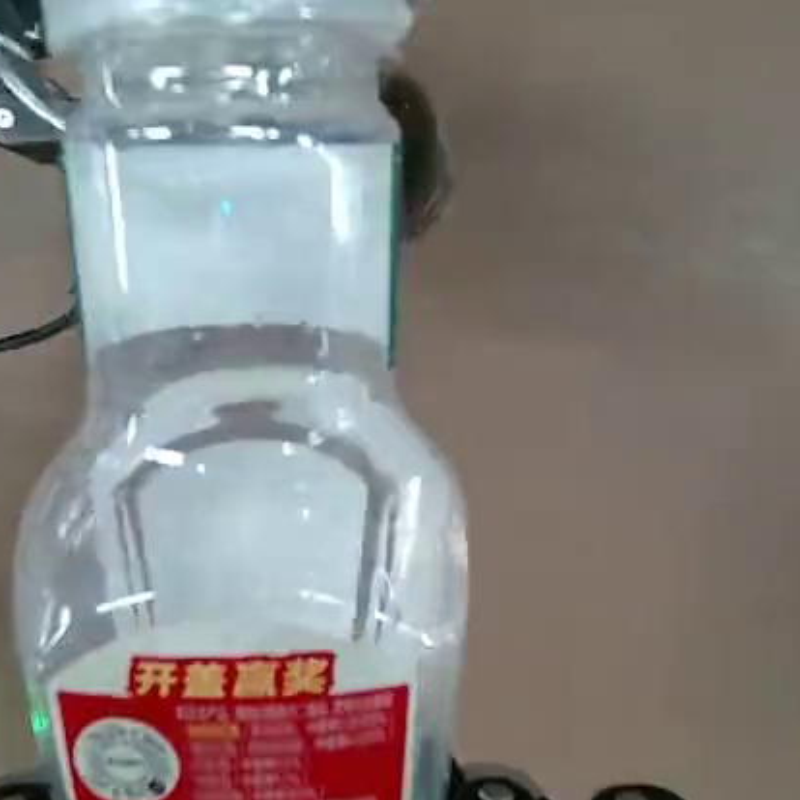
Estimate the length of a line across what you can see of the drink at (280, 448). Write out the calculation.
Actual span ~ 6.2 cm
Edge pixels: (62, 448), (437, 448)
Span in the image = 437 - 62 = 375 px
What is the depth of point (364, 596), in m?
0.108
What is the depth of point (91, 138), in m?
0.121
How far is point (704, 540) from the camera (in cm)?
50.8
